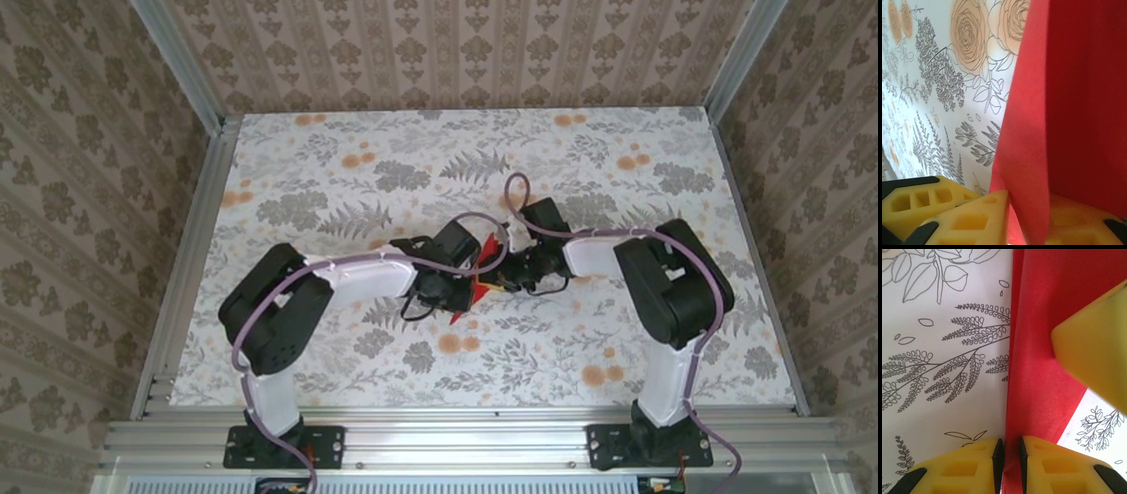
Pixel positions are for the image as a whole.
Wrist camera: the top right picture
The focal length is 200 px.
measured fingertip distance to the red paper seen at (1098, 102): 2.3 in.
